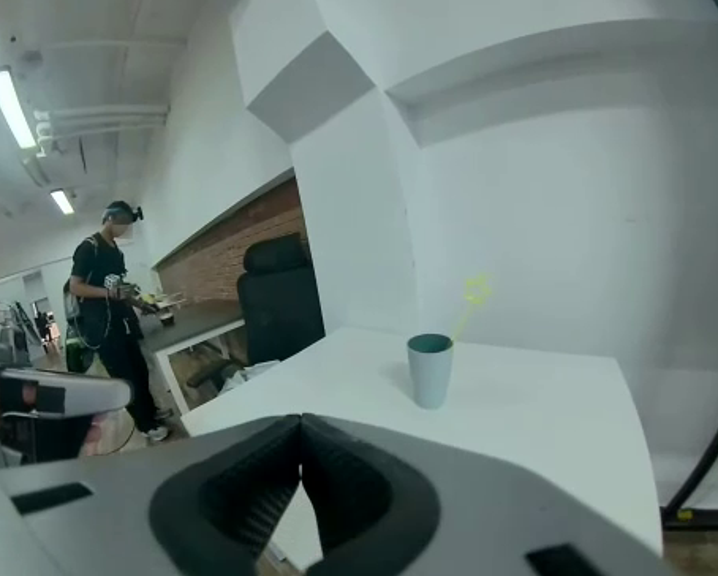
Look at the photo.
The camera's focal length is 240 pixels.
Is the spot at pixel (211, 378) farther from the camera than the spot at (429, 369), or is it the other way around?
Answer:
Looks like the spot at pixel (211, 378).
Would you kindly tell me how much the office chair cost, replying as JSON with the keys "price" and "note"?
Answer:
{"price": null, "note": "I'm sorry, but the price of the chair can't be told from the photo."}
Guess how far the spot at pixel (328, 328) is from the lens. (in millimetres)
Answer:
951 mm, roughly.
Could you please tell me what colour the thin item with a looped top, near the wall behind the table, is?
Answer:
It is yellow.
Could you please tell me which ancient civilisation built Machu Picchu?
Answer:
Machu Picchu was built by the Inca civilisation.
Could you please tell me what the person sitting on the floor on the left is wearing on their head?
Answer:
The person on the left is actually standing rather than sitting on the floor, and they are wearing dark headgear.
Camera distance of the spot at (476, 290)? (in millimetres)
Answer:
The depth is 763 mm.
Next, the distance between the spot at pixel (438, 415) and the spot at (476, 290). (in millimetres)
Answer:
My estimate is 486 mm.
